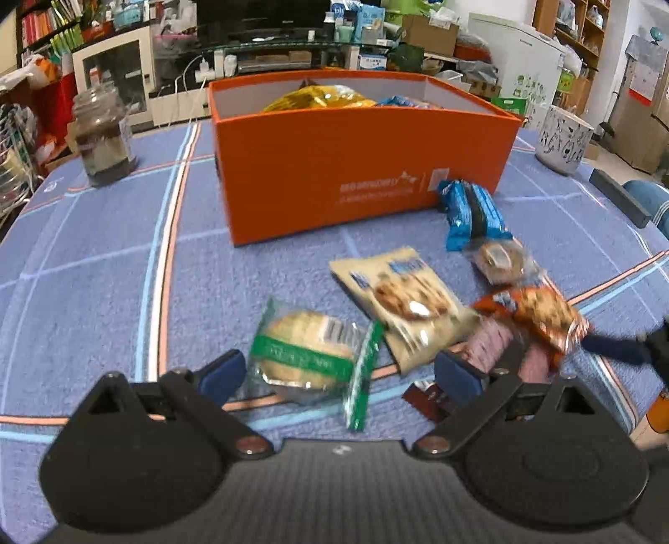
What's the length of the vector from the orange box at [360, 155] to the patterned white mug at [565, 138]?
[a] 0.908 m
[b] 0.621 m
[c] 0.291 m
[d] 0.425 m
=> d
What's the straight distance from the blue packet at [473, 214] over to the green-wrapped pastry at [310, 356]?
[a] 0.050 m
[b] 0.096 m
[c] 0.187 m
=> c
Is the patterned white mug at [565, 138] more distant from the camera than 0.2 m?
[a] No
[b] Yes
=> b
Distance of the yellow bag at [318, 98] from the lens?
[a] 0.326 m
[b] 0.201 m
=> b
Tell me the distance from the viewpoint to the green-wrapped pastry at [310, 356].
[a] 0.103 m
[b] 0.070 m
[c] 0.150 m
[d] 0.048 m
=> c
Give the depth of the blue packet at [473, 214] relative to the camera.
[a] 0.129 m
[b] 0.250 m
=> b
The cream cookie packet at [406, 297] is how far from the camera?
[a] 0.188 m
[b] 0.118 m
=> a
